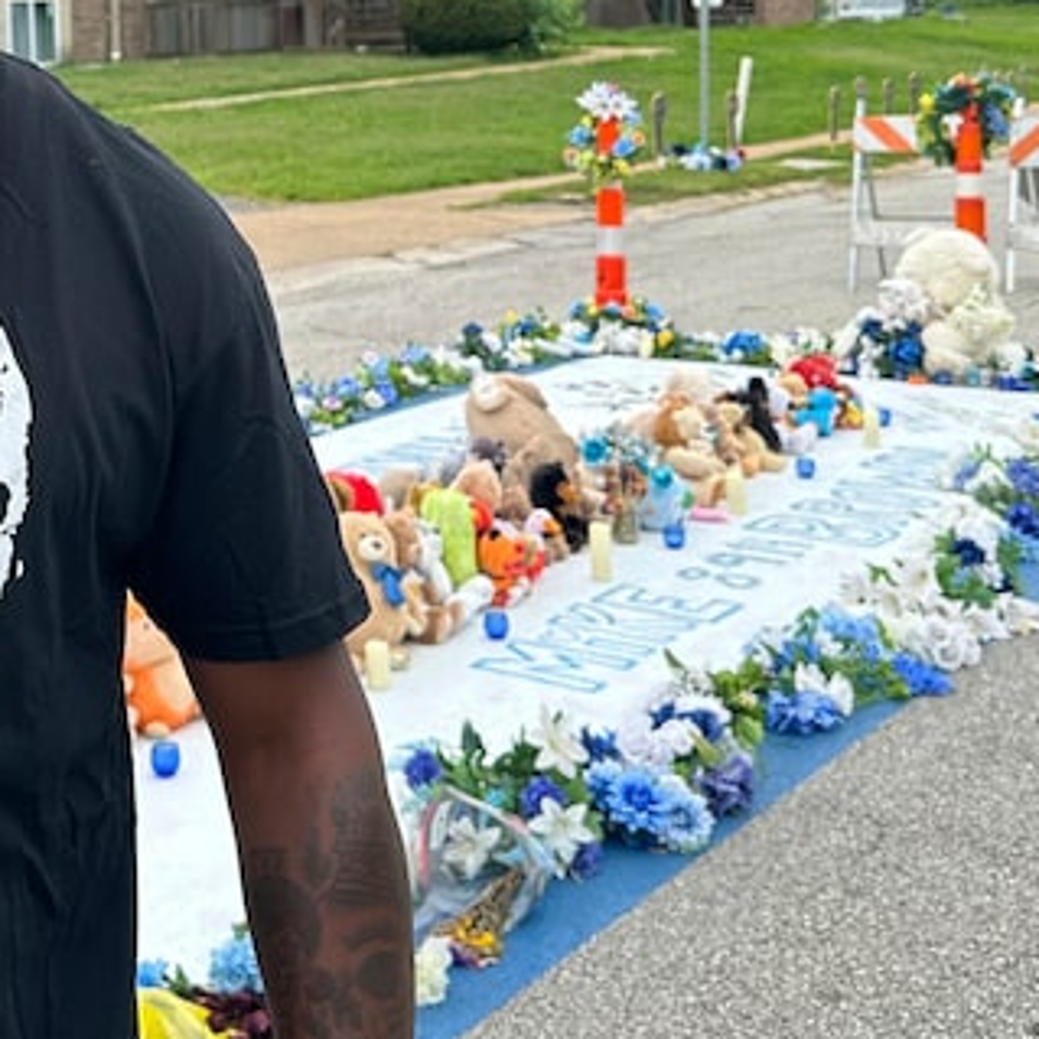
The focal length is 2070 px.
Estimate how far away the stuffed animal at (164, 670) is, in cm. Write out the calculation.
Endpoints: (128, 603), (172, 735)
Physical size ≈ 37.2 cm
Size in the image = √((172 - 128)² + (735 - 603)²) = 139 px
Distance = focal length · physical size / size in the image = 2070 · 37.2 / 139 = 554.0 cm
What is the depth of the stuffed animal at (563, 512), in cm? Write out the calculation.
Endpoints: (535, 468), (586, 545)
Physical size ≈ 32.3 cm
Size in the image = √((586 - 535)² + (545 - 468)²) = 92 px
Distance = focal length · physical size / size in the image = 2070 · 32.3 / 92 = 726.8 cm
